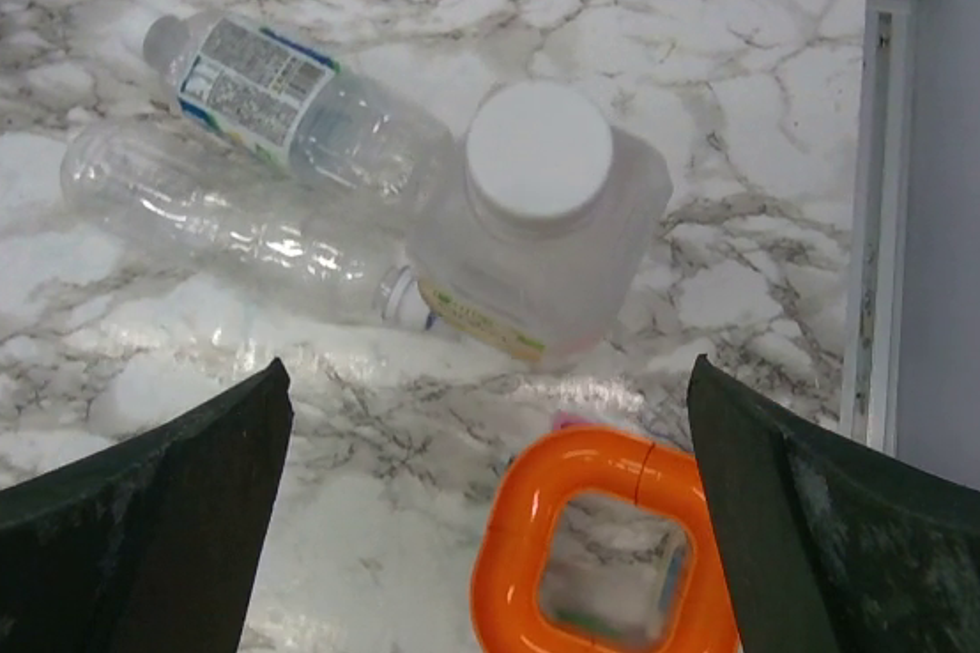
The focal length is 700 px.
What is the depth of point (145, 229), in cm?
41.4
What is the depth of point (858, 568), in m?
0.076
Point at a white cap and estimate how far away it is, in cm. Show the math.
Pixel: (540, 142)
Edge pixels: (469, 130), (607, 176)
Apparent size = sqrt((607 - 469)^2 + (176 - 130)^2) = 145 px
Actual size: about 3.8 cm
Depth = focal length * actual size / apparent size = 700 * 3.8 / 145 = 18.3 cm
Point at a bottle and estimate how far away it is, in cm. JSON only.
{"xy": [529, 239], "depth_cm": 19.0}
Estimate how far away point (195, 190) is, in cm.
41.4
